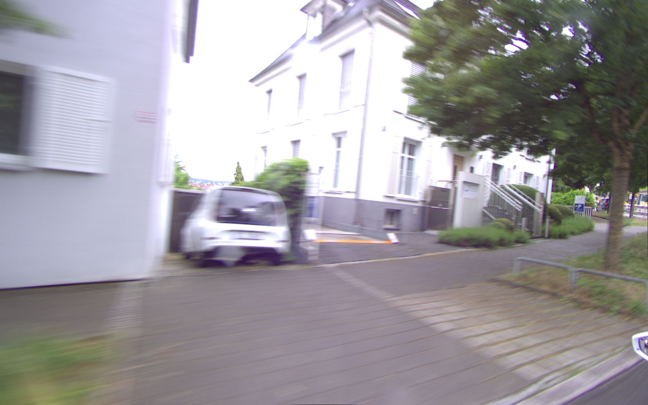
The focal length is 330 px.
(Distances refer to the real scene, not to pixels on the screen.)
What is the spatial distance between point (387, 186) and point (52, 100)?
986 centimetres

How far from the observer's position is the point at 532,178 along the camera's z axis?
19.0m

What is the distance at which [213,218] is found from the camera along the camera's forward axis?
5.79 m

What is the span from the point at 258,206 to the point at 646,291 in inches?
240

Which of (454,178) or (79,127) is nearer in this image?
(79,127)

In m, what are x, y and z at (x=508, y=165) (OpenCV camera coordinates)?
(9.45, -1.95, 17.29)

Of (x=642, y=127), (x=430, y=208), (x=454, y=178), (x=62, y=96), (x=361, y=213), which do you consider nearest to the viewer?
(x=62, y=96)

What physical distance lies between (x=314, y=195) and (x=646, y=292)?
542cm

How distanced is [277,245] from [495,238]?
735cm

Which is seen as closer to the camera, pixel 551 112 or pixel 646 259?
pixel 551 112

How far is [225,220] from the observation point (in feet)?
19.1

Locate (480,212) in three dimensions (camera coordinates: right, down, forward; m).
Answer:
(5.98, 0.29, 12.91)

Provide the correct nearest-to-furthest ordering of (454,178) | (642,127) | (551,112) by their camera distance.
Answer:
(551,112) < (642,127) < (454,178)

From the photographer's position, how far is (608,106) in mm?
6068

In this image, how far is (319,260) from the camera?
6576mm

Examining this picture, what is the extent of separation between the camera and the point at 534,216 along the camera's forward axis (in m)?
13.1

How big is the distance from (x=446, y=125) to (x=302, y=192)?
331 cm

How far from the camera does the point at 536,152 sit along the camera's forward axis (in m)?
9.55

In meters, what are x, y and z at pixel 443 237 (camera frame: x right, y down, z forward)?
(3.41, 0.92, 9.70)

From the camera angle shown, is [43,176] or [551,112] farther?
[551,112]

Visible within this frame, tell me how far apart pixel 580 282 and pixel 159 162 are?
698 cm

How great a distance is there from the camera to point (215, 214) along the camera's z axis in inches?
226

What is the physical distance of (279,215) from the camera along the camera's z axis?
21.7ft
